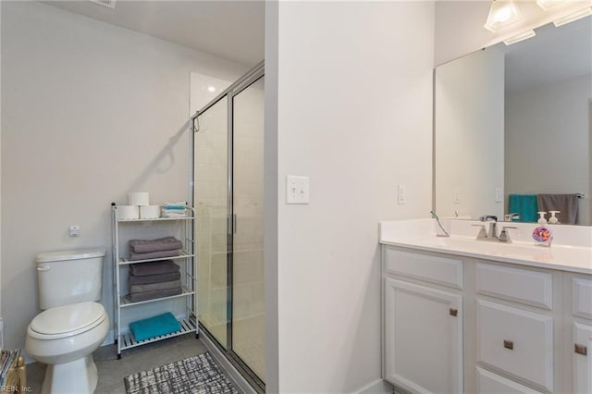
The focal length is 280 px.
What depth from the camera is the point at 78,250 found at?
2100 millimetres

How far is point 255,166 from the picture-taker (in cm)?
175

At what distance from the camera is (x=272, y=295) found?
1.20 m

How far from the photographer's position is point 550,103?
4.83 ft

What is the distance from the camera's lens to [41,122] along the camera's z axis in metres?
2.01

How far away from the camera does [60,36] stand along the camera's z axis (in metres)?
2.08

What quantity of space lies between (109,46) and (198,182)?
1264mm

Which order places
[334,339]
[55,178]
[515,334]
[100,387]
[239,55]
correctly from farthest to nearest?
[239,55]
[55,178]
[100,387]
[334,339]
[515,334]

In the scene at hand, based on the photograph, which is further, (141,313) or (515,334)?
(141,313)

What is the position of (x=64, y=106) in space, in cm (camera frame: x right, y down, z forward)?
(-171, -67, 209)

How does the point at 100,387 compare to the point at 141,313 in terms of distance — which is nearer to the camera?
the point at 100,387

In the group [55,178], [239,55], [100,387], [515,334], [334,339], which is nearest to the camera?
[515,334]

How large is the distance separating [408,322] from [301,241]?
0.72 meters

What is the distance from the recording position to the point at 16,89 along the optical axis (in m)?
1.94

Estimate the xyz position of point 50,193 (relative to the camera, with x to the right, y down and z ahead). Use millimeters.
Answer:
(-1766, -23, 2033)

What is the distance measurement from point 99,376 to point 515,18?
10.7ft

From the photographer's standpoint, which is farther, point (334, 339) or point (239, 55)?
point (239, 55)

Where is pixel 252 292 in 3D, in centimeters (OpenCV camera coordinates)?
(-27, 59, 175)

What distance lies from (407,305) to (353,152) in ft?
2.70

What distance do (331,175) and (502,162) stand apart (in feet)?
3.46

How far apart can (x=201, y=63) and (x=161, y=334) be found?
2383mm

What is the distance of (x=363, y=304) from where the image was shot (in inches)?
58.1

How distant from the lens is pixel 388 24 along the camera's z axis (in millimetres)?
1633
